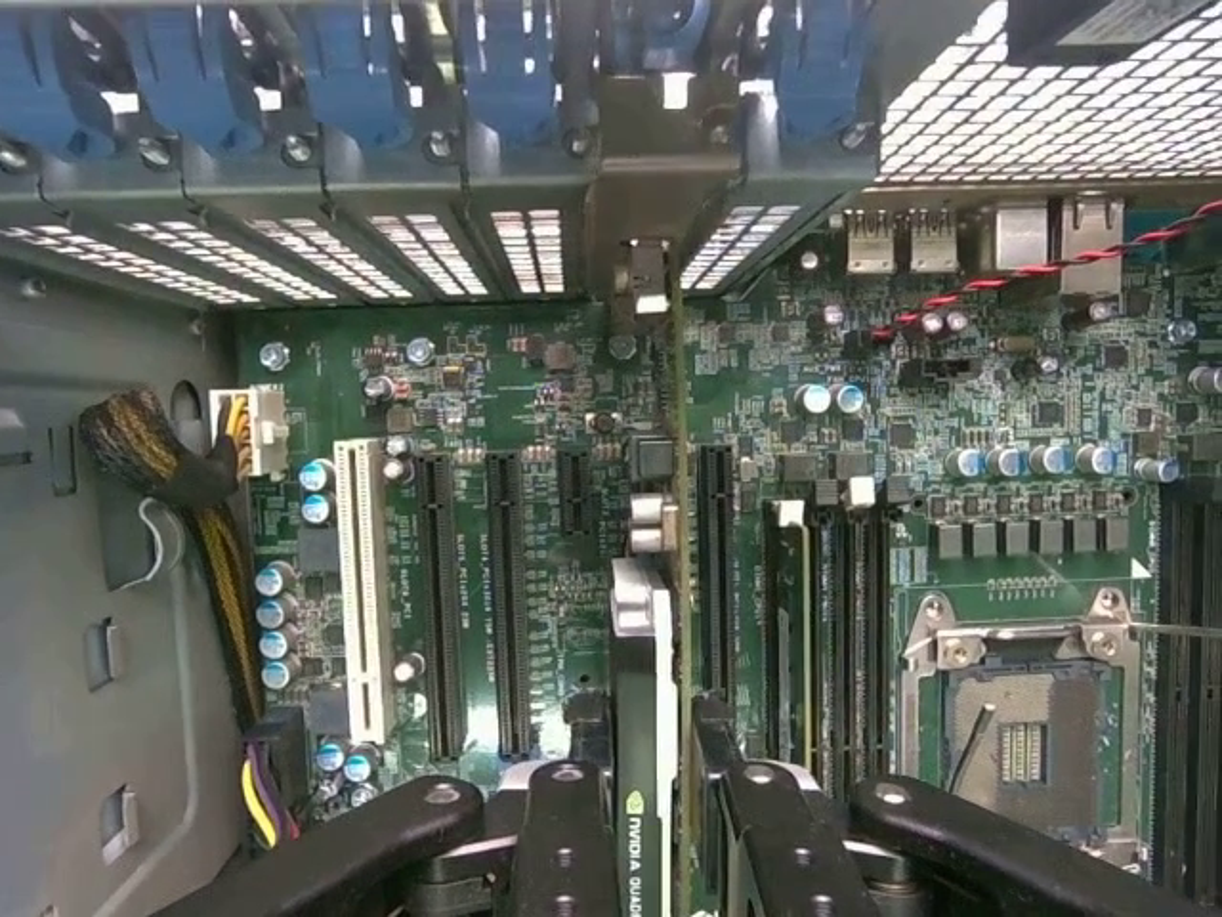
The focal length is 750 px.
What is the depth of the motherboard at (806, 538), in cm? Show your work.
True size ~ 27.8 cm
Edges: (250, 501), (1162, 562)
Size in the image = sqrt((1162 - 250)**2 + (562 - 501)**2) = 914 px
Distance = focal length * true size / size in the image = 750 * 27.8 / 914 = 22.8 cm
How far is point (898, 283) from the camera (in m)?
0.220
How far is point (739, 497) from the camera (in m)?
0.224
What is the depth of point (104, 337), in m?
0.165
